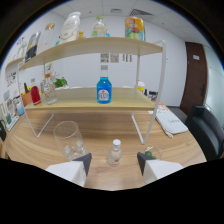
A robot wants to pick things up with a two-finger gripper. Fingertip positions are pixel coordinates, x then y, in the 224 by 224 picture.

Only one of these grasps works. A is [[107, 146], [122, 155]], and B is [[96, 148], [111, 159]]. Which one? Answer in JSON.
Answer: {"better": "A", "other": "misses"}

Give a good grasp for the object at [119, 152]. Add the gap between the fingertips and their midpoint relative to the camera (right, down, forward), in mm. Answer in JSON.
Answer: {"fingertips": [[104, 153], [127, 147]], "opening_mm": 63, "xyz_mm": [11, 97, 206]}

